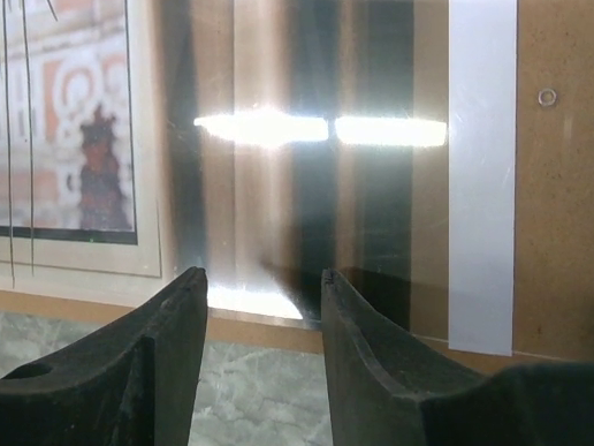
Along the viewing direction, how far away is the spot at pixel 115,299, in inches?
About 7.8 inches.
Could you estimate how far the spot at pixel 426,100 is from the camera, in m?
The camera is 0.140 meters from the spot at pixel 426,100.
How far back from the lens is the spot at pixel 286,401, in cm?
Roughly 17.1 centimeters.
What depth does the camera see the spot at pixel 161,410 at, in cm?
Looks like 9.2 centimeters.
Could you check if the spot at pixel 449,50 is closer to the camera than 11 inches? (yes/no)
Yes.
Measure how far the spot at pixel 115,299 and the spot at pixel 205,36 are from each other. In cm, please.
Straight line: 10.6 centimeters.
